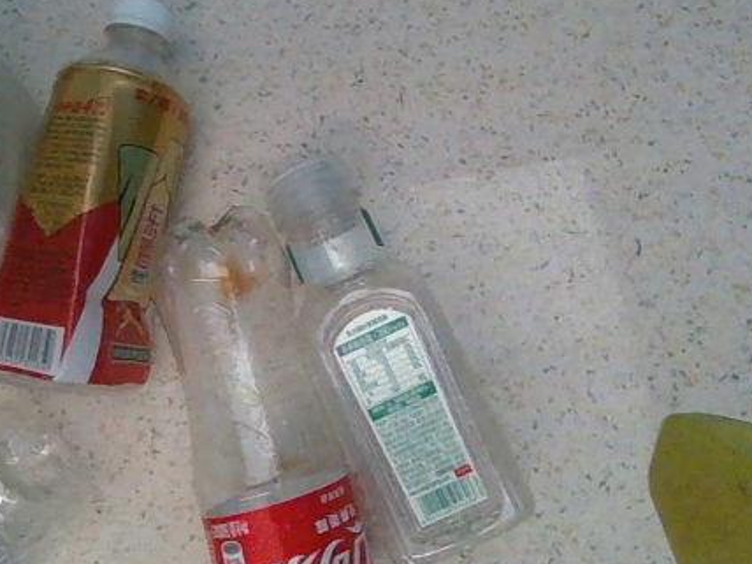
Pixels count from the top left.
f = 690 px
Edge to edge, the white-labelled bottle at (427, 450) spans 5.6 centimetres.
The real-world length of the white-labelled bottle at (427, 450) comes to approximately 15.8 centimetres.
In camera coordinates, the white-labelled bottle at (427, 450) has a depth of 24.8 centimetres.
